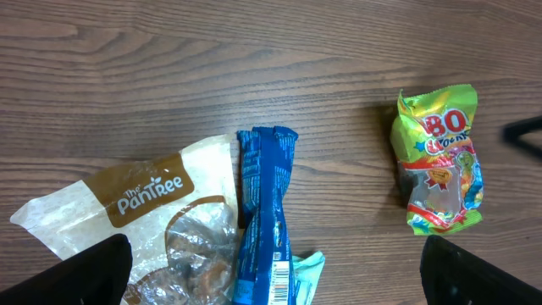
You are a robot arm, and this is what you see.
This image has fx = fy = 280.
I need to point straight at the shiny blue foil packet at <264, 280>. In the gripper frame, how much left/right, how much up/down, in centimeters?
Left 1 cm, then down 12 cm

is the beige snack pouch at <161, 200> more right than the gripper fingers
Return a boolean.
False

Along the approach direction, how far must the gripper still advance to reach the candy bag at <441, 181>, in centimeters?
About 17 cm

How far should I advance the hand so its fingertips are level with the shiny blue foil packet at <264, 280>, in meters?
About 0.08 m

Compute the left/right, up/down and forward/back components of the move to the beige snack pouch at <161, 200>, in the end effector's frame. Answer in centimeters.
Left 9 cm, then down 6 cm, then forward 12 cm

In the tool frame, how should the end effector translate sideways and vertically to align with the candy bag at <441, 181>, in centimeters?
Right 18 cm, then down 8 cm

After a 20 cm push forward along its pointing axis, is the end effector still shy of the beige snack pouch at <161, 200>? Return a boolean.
False

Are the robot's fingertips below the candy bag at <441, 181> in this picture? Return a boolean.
True

